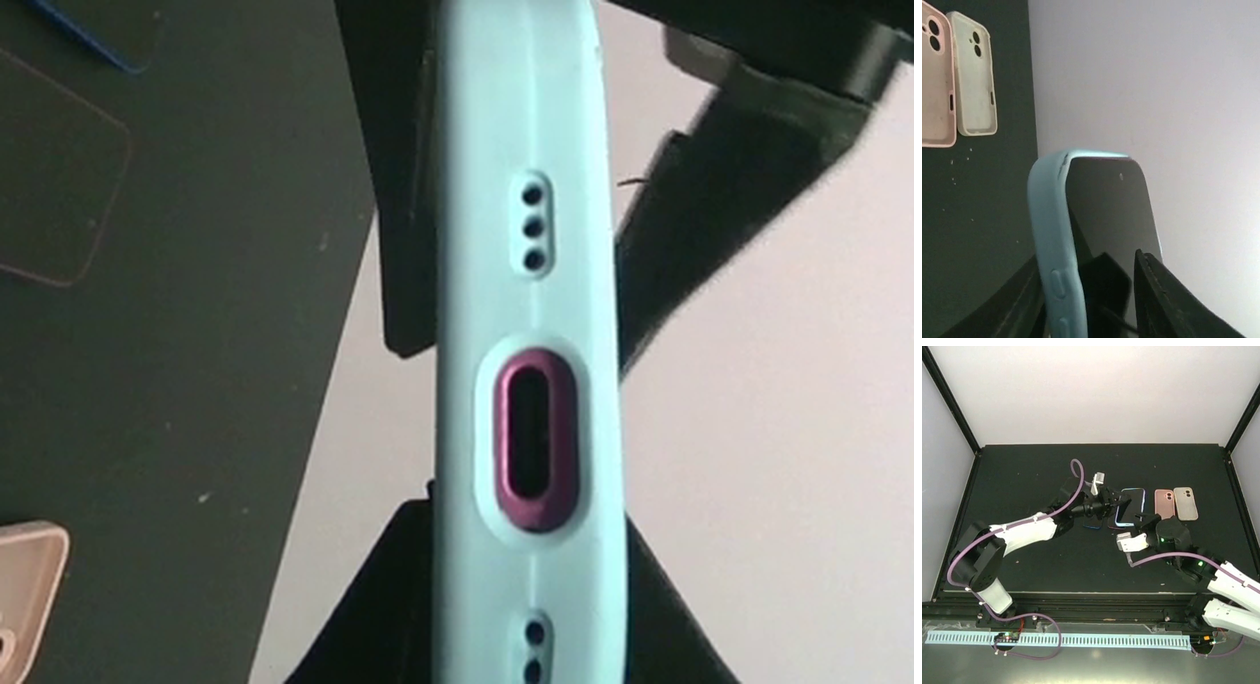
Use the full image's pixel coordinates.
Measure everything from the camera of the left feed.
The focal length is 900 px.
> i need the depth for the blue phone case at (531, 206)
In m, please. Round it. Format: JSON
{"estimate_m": 0.06}
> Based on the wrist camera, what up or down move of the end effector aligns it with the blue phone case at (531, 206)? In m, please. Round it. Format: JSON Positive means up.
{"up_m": 0.05}
